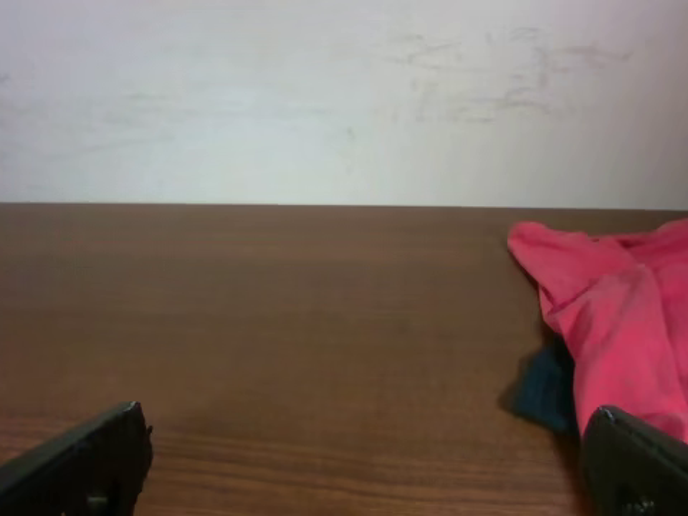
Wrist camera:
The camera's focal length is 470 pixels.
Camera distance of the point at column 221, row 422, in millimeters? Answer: 324 millimeters
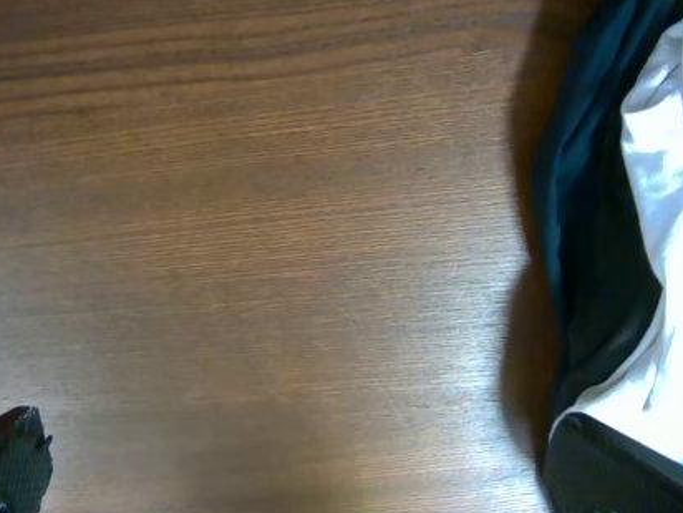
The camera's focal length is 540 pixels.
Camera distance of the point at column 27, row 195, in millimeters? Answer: 279 millimeters
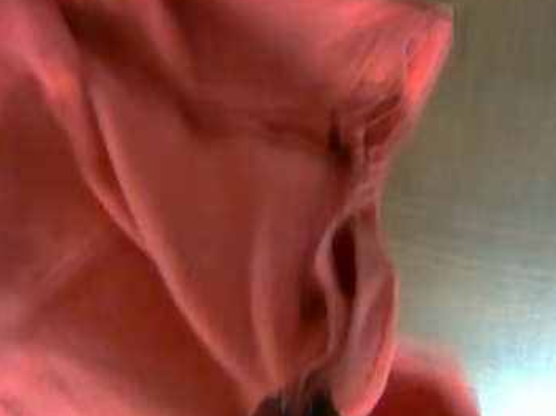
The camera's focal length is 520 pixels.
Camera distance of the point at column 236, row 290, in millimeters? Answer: 276 millimeters
